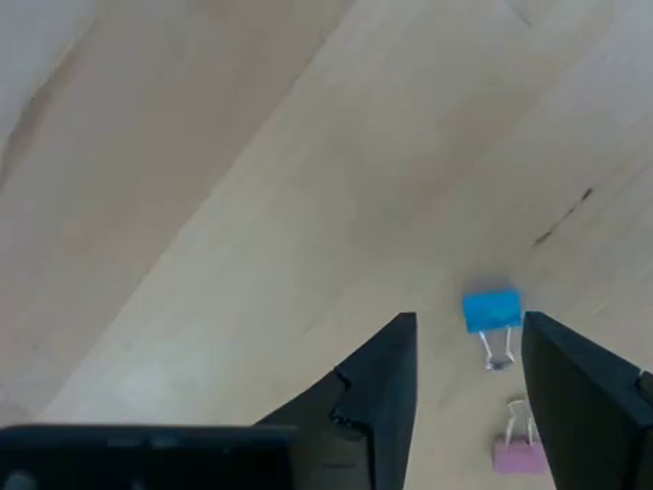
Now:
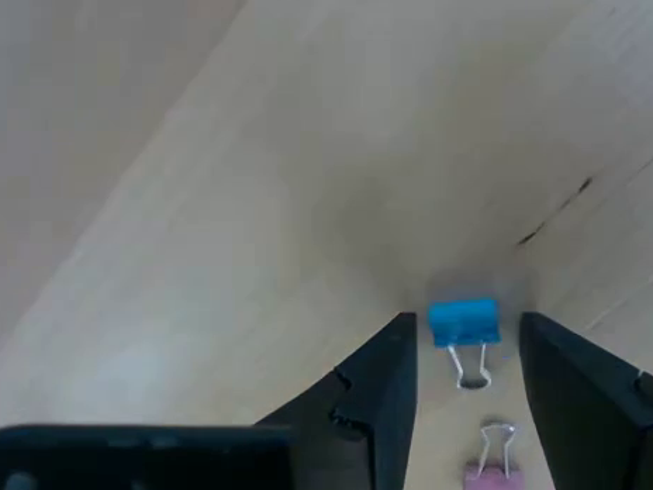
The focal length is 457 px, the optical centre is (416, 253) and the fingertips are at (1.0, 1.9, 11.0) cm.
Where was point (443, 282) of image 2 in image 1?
[472, 277]
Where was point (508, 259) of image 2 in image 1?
[526, 257]
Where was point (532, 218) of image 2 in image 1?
[543, 223]
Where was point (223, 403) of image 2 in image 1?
[275, 392]
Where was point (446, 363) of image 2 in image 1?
[477, 347]
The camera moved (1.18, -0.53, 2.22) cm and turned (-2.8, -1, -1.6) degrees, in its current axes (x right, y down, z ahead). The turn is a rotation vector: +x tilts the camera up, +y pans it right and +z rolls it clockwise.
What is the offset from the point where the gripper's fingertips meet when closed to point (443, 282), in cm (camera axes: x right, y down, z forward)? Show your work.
Match in image 1: (472, 277)
Lens distortion: small
With the camera's turn undone = (472, 277) rotated by (2.8, 1, 1.6) degrees = (480, 256)
Shift in x = 480 - 443 = 37 px
Pixels from centre = 480 - 416 = 64 px
Depth = (focal length · move right - pixels from centre · move ahead) / shift = (457 · 1.18 - 64 · 2.22) / 37 = (539.26 - 142.08) / 37 = 397.18 / 37 = 10.7 cm
Right of the camera = (x - centre x) · depth / focal length = (443 - 416) · 10.7 / 457 = 0.6 cm
Down from the camera = (y - centre y) · depth / focal length = (282 - 253) · 10.7 / 457 = 0.7 cm
From the fingertips = (right, down, depth) - fingertips = (0.6, 0.7, 10.7) - (1.0, 1.9, 11.0) = (-0.4, -1.2, -0.3) cm
Between the fingers? maybe
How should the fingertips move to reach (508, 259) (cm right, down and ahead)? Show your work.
Match in image 1: (526, 257)
Lens distortion: small
With the camera's turn undone = (526, 257) rotated by (2.8, 1, 1.6) degrees = (535, 238)
Shift in x = 535 - 508 = 27 px
Pixels from centre = 535 - 416 = 119 px
Depth = (focal length · move right - pixels from centre · move ahead) / shift = (457 · 1.18 - 119 · 2.22) / 27 = (539.26 - 264.18) / 27 = 275.08 / 27 = 10.2 cm
Right of the camera = (x - centre x) · depth / focal length = (508 - 416) · 10.2 / 457 = 2.1 cm
Down from the camera = (y - centre y) · depth / focal length = (259 - 253) · 10.2 / 457 = 0.1 cm
From the fingertips = (right, down, depth) - fingertips = (2.1, 0.1, 10.2) - (1.0, 1.9, 11.0) = (1.1, -1.8, -0.8) cm
Between the fingers? no
